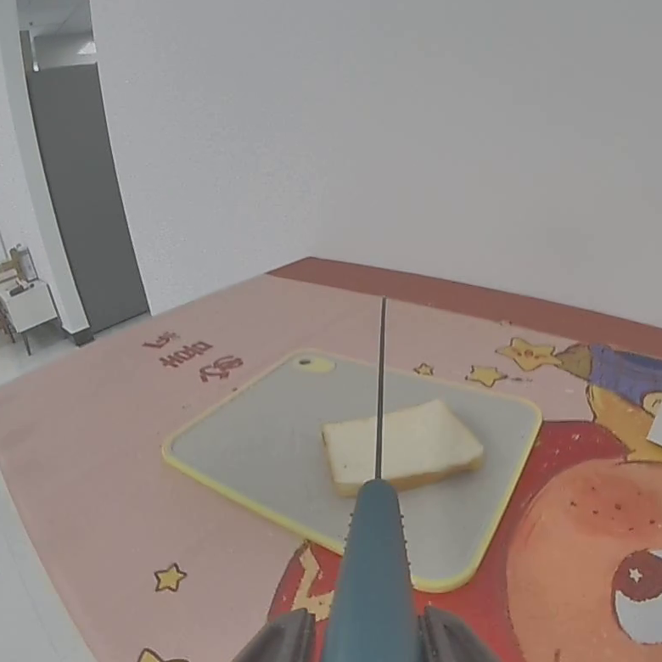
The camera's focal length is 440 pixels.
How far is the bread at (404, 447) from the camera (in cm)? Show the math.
Real size: about 10.4 cm
Edge pixels: (328, 464), (472, 432)
Apparent size = sqrt((472 - 328)^2 + (464 - 432)^2) = 148 px
Distance = focal length * real size / apparent size = 440 * 10.4 / 148 = 30.9 cm
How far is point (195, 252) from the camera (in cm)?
105.9
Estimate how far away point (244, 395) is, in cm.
39.3
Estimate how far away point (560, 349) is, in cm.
43.6
